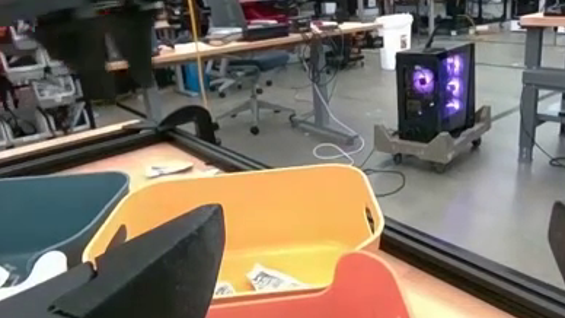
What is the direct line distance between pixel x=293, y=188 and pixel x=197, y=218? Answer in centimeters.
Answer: approx. 34.2 centimeters
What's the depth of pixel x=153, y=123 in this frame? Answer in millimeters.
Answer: approx. 897 millimeters
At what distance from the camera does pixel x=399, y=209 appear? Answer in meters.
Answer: approx. 2.274 meters
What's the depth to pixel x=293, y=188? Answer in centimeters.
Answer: approx. 43.8 centimeters
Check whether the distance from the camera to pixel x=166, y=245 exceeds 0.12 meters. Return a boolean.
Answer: false
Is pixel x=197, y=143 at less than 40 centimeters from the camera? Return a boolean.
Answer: false
